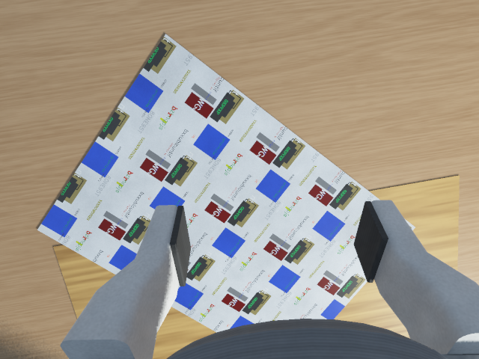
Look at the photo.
Q: How far back from the lens is pixel (47, 51)? Give it in centimeters.
A: 26.8 cm
Q: Does pixel (47, 51) lie left or right of the jaws?
A: left
Q: how far left or right do the fingers have to go to be in line with the sheet of paper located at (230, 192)
Give it in centimeters.
A: 2.1 cm to the left
Q: How far do the arm's fingertips sit from pixel (423, 111)? Give it in centimeters.
A: 25.3 cm
Q: how much further forward from the gripper tips to the sheet of paper
Give it in centimeters.
A: 15.1 cm
Q: Which side would I find pixel (219, 310) on relative to my fingers, left or right?
A: left
Q: Teleop check — nudging the hand 5 cm forward, would it still be short of pixel (219, 310)?
A: yes
